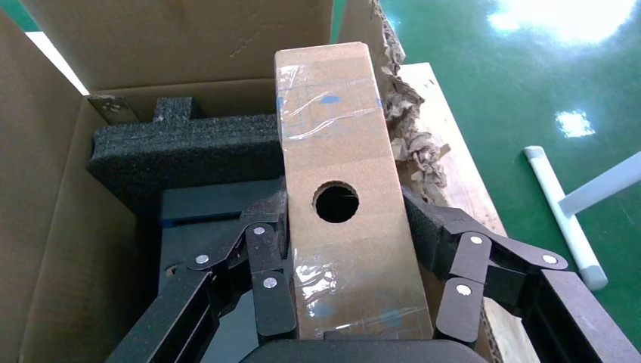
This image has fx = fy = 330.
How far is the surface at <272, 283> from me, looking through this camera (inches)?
About 3.6in.

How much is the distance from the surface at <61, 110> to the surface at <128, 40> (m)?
That's roughly 0.098m.

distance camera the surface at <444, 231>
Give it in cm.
Looks like 11.8cm.

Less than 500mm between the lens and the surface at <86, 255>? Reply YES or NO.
YES

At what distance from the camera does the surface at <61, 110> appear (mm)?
I'd estimate 328mm.

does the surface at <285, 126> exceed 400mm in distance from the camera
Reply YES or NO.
NO

